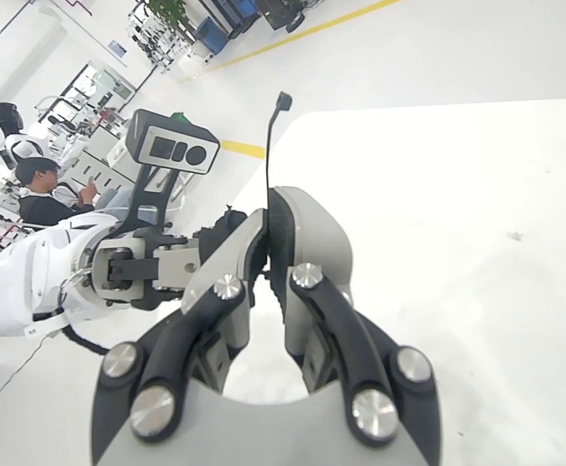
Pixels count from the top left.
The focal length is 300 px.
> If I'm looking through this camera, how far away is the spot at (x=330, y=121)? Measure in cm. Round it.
The spot at (x=330, y=121) sits 60 cm from the camera.
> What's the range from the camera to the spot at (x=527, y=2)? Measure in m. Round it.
The spot at (x=527, y=2) is at a depth of 1.30 m.
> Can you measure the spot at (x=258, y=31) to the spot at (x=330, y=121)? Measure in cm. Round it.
Straight-line distance, the spot at (x=258, y=31) to the spot at (x=330, y=121): 419 cm.
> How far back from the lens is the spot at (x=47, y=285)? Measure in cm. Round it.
The spot at (x=47, y=285) is at a depth of 27 cm.
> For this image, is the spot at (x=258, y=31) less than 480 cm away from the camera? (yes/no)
yes
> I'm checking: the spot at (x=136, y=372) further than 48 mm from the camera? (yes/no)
yes
